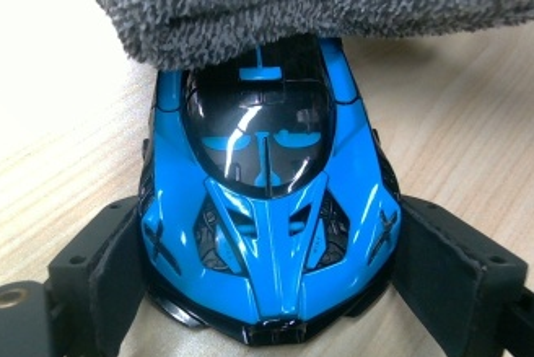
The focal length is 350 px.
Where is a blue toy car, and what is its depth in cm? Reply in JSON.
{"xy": [269, 191], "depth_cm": 8.2}
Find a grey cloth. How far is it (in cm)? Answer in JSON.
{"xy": [178, 33], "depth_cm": 8.7}
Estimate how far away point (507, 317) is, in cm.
6.1
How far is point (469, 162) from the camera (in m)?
0.126
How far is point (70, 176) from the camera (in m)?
0.121
